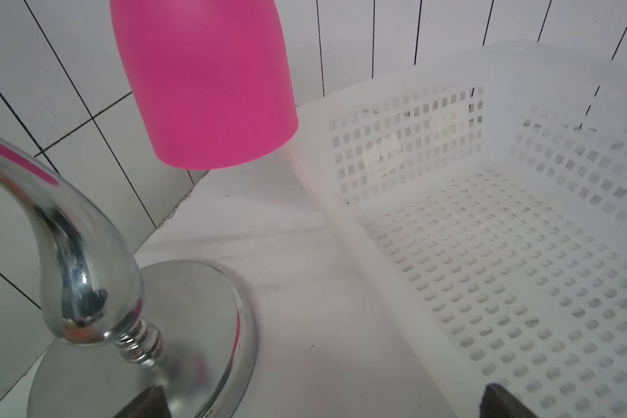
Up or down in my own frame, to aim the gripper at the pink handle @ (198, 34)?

In the gripper frame, the vertical direction toward the pink handle @ (198, 34) is up.

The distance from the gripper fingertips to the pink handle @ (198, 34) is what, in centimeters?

The Euclidean distance from the gripper fingertips to the pink handle @ (198, 34) is 13.6 centimeters.

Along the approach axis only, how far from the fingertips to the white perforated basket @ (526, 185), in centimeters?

Depth-wise, along the approach, the white perforated basket @ (526, 185) lies in front of the fingers by 22.0 centimeters.

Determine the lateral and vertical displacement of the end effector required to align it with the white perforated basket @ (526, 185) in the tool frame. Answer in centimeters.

The alignment correction needed for the white perforated basket @ (526, 185) in the gripper's frame is 20.3 centimeters to the right and 2.3 centimeters down.

